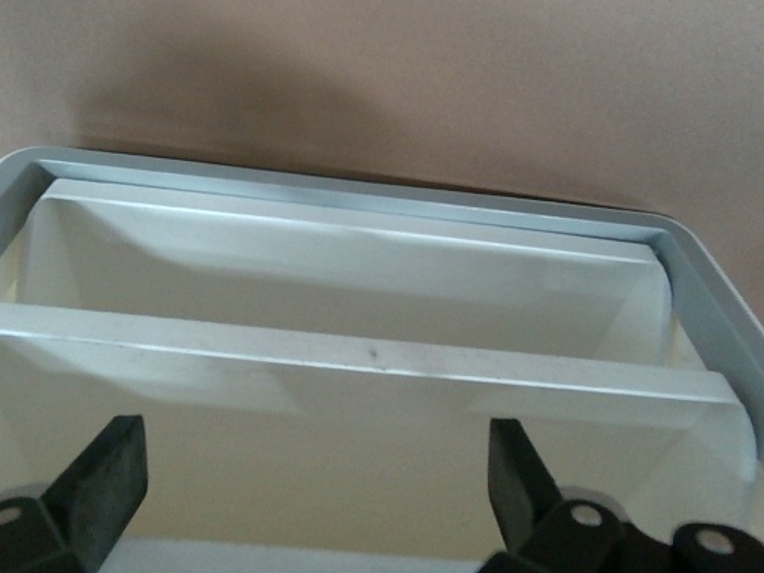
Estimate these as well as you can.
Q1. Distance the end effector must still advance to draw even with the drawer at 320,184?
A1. approximately 0.079 m

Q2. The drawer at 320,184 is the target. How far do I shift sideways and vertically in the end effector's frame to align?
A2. left by 0.004 m, up by 0.075 m

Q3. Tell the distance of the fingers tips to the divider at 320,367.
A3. approximately 0.024 m

